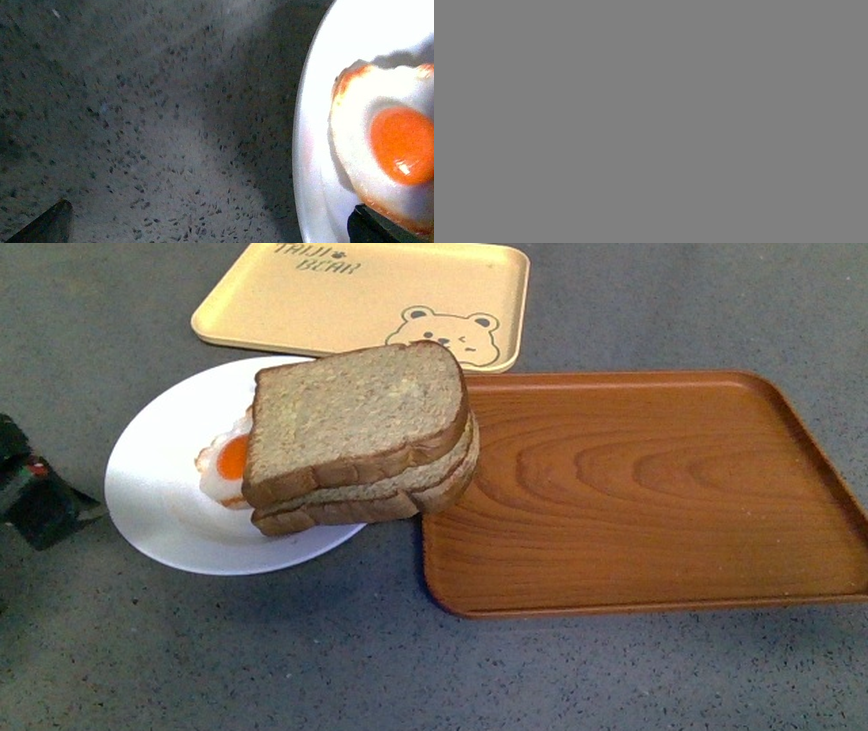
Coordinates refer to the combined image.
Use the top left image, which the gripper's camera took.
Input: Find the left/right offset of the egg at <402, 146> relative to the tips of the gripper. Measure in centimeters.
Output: 10.4 to the right
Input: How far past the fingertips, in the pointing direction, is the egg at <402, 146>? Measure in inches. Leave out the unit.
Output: 2.7
